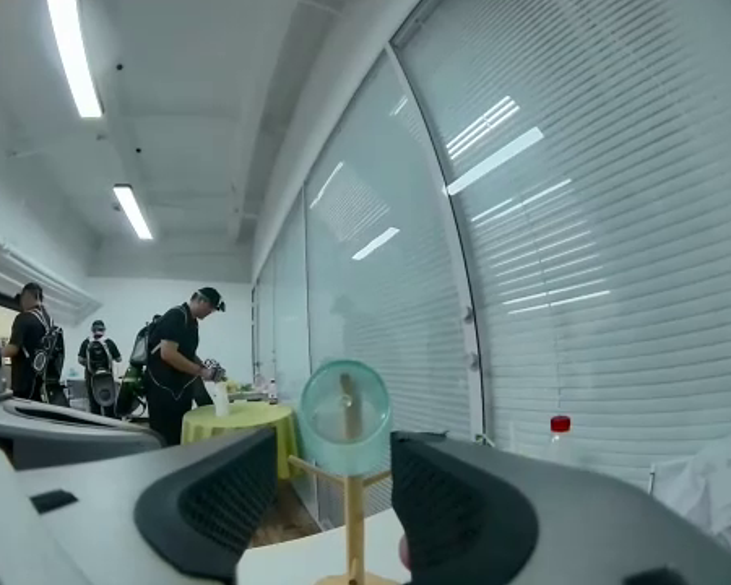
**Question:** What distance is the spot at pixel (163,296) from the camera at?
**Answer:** ~3.39m

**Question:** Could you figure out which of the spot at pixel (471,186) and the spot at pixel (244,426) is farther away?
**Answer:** the spot at pixel (244,426)

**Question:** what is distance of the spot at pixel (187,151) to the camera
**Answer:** ~2.24m

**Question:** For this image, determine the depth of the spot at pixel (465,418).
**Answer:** ~0.54m

